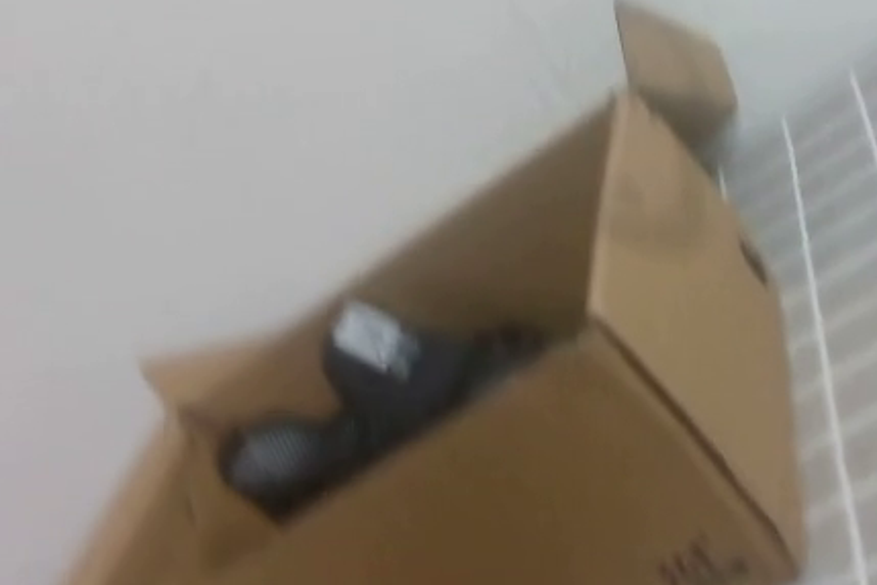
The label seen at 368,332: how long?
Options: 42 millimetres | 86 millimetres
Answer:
42 millimetres
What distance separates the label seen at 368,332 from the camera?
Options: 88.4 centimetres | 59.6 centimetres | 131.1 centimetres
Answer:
59.6 centimetres
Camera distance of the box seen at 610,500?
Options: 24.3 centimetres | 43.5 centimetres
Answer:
43.5 centimetres
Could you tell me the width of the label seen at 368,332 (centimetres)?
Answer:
2.7 centimetres
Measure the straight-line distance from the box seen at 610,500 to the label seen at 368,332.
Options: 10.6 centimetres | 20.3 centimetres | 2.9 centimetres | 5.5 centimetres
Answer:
20.3 centimetres
